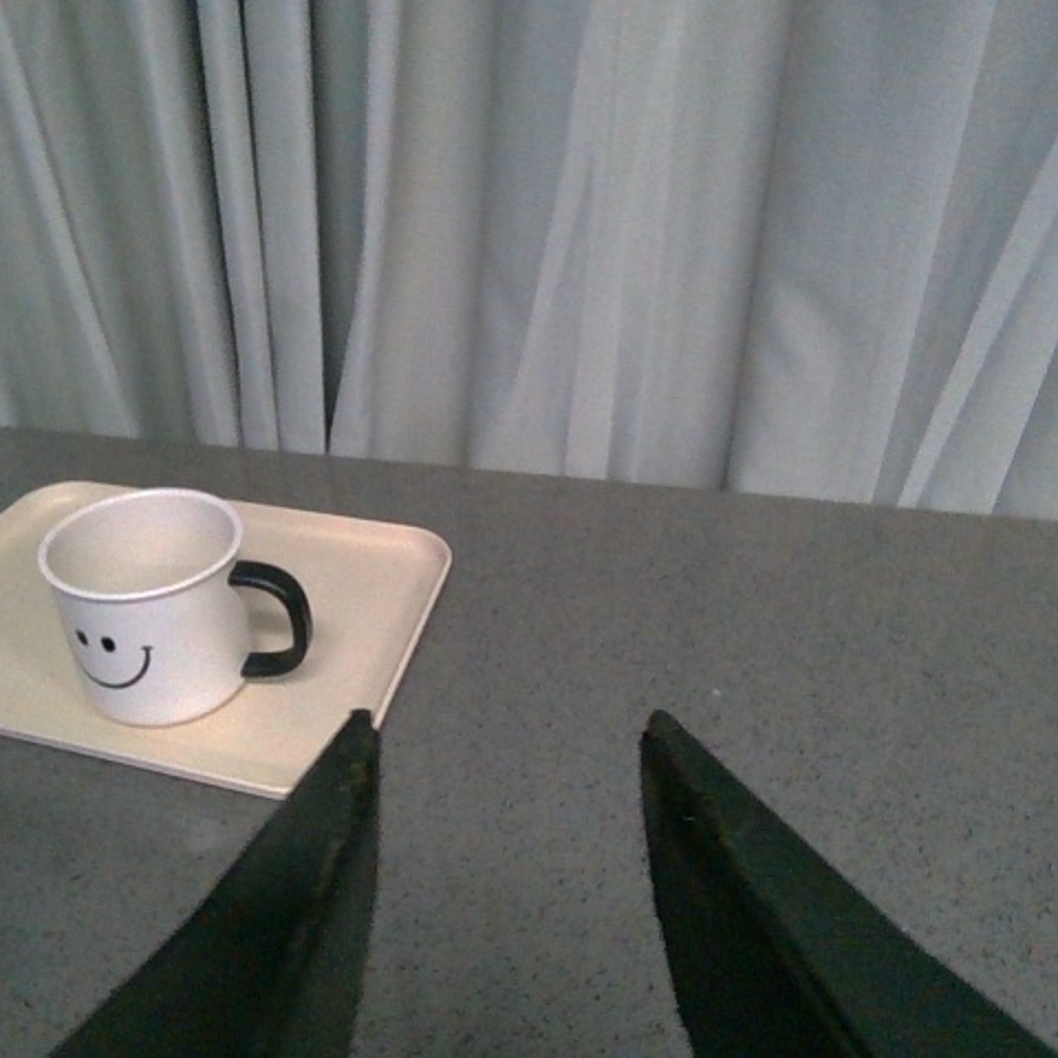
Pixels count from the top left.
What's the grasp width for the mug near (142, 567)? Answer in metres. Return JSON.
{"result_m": 0.097}

